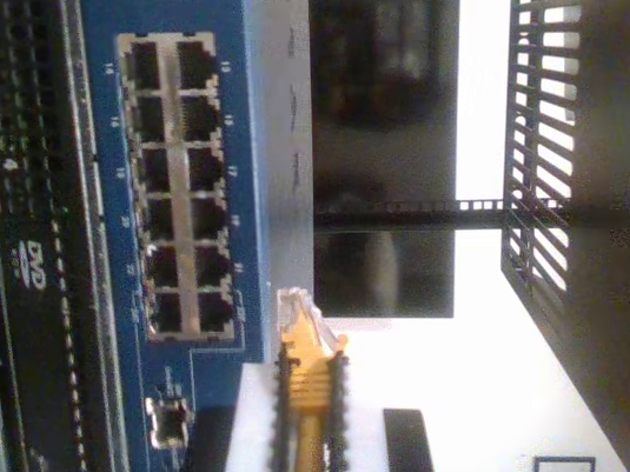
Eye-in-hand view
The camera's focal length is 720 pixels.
Depth estimate for the surface at 236,283, please. [inches] Number only. 8.2
Tell me: the surface at 55,183 or the surface at 271,205, which is nearer the camera? surface at 55,183
How far is the switch at 226,158 from where the picture was taken? [inches] Number only. 7.8
